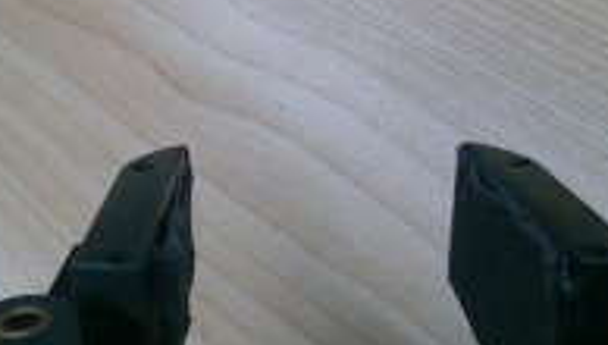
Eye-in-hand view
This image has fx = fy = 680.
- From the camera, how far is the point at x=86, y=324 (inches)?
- I'd say 2.8 in.
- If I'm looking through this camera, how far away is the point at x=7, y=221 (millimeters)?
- It's 160 mm away.
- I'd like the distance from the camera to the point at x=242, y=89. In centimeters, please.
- Maybe 16.8 cm.
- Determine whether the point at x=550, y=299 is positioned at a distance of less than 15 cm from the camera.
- Yes.
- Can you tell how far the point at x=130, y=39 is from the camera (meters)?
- It's about 0.178 m away.
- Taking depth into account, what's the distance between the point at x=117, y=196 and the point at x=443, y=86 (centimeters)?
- About 9.8 cm.
